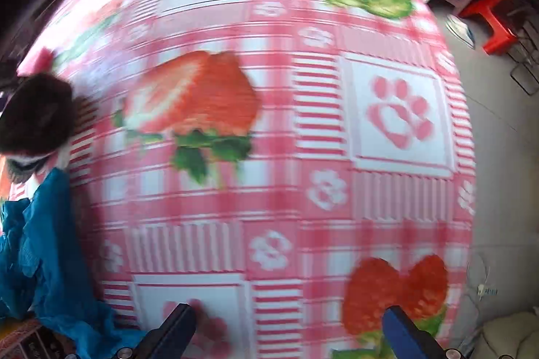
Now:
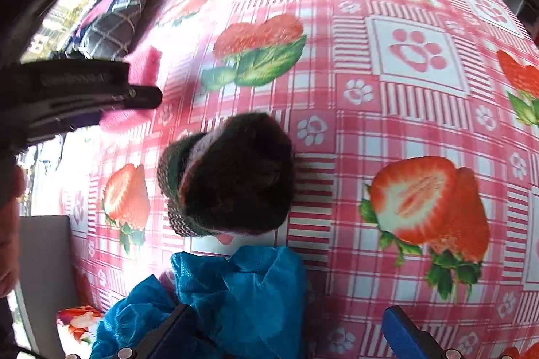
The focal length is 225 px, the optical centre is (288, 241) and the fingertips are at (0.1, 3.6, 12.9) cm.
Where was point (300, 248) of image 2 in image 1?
[74, 169]
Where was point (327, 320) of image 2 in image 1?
[95, 233]
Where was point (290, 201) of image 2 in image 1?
[68, 133]
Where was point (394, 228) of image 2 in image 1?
[138, 124]
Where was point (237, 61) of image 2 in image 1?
[75, 41]
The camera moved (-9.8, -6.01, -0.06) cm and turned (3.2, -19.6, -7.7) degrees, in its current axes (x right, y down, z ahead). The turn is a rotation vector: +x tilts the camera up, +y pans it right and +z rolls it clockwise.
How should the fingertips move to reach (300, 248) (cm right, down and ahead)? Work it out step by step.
Match in image 1: (74, 169)
Lens distortion: too large to triangulate
Estimated depth ~ 13.1 cm
Right of the camera = (x - centre x) * depth / focal length = (300 - 288) * 13.1 / 225 = 0.7 cm
Down from the camera = (y - centre y) * depth / focal length = (248 - 241) * 13.1 / 225 = 0.4 cm
Offset = (right, down, depth) - fingertips = (0.7, 0.4, 13.1) - (0.1, 3.6, 12.9) = (0.6, -3.2, 0.2) cm
Would closing now pinch that exact spot? no
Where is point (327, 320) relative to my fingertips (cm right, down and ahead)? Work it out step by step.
Match in image 1: (95, 233)
Lens distortion: too large to triangulate
Estimated depth ~ 13.1 cm
Right of the camera ~ 2.4 cm
Down from the camera ~ 4.9 cm
Offset = (right, down, depth) - fingertips = (2.4, 4.9, 13.1) - (0.1, 3.6, 12.9) = (2.3, 1.3, 0.2) cm
Would closing now pinch that exact spot? maybe
